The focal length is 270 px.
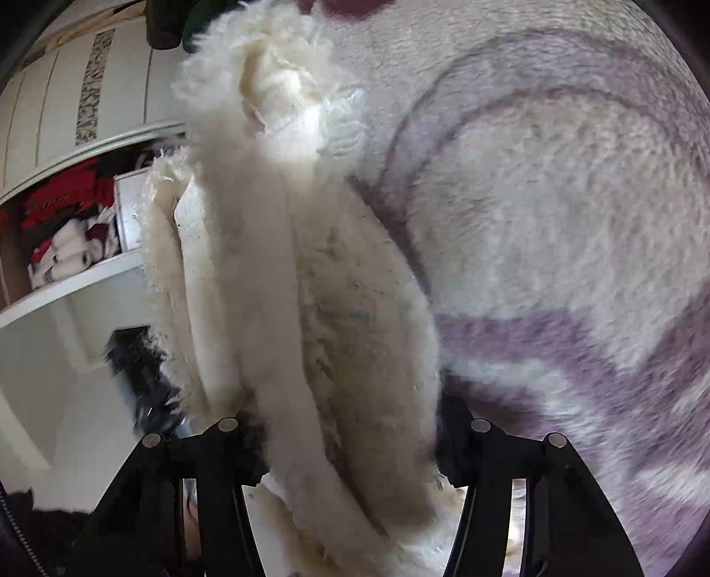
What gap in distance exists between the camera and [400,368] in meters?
0.089

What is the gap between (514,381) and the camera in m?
0.082

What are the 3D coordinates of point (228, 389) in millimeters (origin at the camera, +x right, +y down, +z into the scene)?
(-50, 35, 97)

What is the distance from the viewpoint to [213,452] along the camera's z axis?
6.3 centimetres

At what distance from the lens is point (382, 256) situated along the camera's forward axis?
9.2 centimetres

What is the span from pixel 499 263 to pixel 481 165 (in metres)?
0.032

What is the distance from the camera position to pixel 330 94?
0.322 ft

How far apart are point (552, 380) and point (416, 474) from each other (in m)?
0.057

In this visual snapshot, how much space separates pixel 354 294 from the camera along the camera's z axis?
0.314 ft

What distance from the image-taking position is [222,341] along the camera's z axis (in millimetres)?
98

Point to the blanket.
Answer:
(554, 199)

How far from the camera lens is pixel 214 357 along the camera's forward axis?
98 millimetres

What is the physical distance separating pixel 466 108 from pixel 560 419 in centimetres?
11.1

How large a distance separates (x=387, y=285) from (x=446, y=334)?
1.14 inches

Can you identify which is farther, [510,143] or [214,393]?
[214,393]

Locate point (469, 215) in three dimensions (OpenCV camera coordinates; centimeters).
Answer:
(3.7, -2.8, 8.1)

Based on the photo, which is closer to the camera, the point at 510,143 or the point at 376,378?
the point at 510,143
